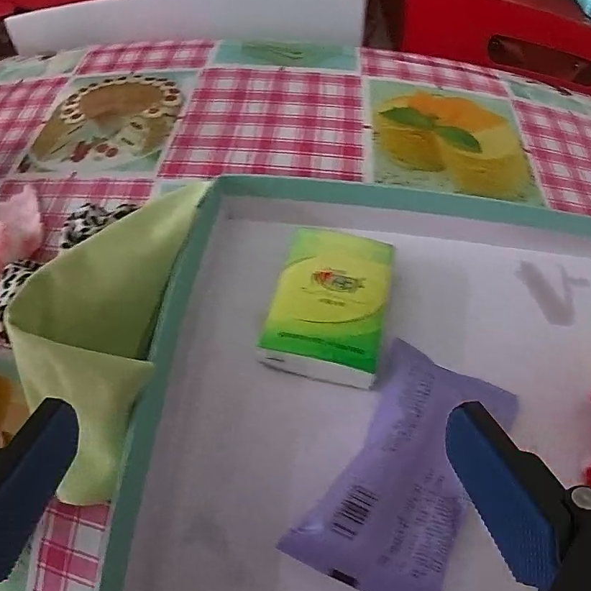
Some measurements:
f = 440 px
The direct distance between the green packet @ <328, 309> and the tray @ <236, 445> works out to 6.6 cm.
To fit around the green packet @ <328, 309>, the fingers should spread 4.5 cm.
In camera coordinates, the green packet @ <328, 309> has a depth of 17.5 cm.
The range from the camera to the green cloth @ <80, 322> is 17.0 cm.
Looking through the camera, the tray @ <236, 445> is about 16.9 cm away.
